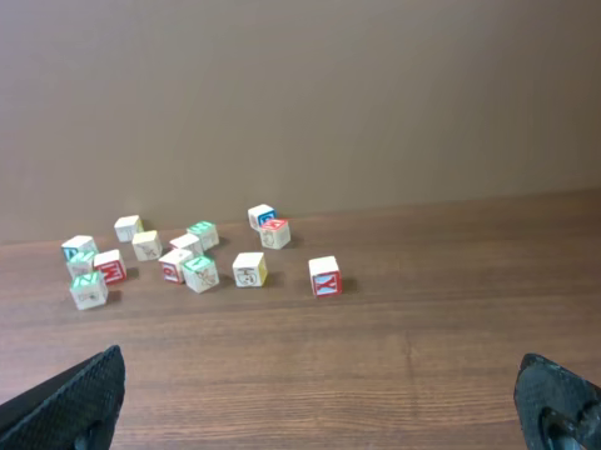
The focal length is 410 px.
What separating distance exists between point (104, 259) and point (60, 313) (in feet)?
0.258

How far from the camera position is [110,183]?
64.0cm

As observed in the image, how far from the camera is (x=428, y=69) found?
21.18 inches

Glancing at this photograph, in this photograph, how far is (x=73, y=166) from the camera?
63.1 centimetres

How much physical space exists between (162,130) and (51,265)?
0.823ft

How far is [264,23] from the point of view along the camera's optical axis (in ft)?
1.717

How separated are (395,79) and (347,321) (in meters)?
0.340

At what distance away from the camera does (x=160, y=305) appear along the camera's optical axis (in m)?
0.468

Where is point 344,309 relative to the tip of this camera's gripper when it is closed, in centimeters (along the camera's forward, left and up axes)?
(32.2, -4.2, -5.2)

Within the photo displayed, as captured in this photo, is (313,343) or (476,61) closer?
(313,343)

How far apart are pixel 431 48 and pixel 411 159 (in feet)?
0.505

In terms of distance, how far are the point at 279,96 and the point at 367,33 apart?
14.3 cm

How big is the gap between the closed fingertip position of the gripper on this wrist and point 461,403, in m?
0.252

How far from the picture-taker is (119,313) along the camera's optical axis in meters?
0.466

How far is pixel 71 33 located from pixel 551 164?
2.284ft

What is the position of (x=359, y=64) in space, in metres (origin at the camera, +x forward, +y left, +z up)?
(0.540, -0.081, 0.216)

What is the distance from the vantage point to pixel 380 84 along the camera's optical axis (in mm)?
551

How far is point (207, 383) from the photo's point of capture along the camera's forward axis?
0.353 meters

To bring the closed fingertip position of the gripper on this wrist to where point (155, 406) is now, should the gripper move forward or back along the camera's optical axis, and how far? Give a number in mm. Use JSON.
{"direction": "forward", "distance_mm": 242}

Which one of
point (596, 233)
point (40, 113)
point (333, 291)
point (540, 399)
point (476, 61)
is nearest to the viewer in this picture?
point (540, 399)

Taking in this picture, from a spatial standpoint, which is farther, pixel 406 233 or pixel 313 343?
pixel 406 233

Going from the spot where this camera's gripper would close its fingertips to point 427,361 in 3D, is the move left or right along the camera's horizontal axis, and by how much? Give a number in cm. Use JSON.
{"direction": "right", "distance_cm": 10.3}

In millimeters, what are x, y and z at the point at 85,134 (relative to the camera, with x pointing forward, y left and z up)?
(606, 313, 133)

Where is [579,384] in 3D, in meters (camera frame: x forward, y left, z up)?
(0.072, -0.052, -0.030)

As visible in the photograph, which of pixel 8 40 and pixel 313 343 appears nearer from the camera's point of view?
pixel 313 343

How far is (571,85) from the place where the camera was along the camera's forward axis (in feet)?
1.760

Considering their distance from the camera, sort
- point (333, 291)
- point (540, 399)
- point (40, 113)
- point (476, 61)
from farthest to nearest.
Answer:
point (40, 113)
point (476, 61)
point (333, 291)
point (540, 399)
